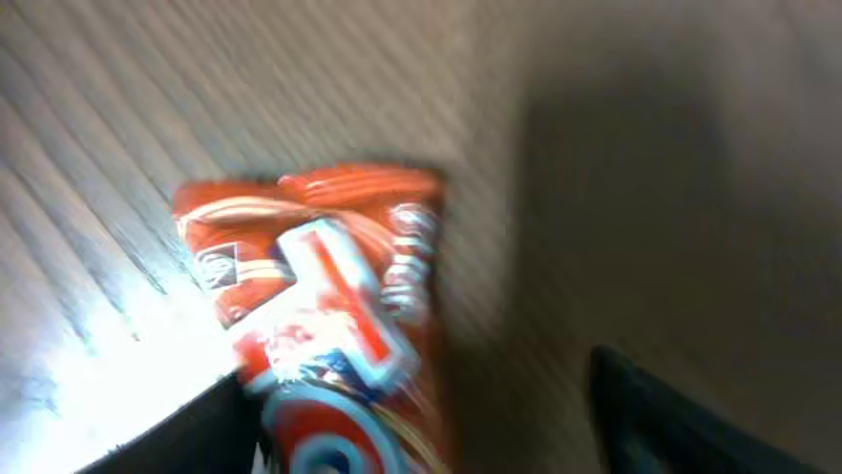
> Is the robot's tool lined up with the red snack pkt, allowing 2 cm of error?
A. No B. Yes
A
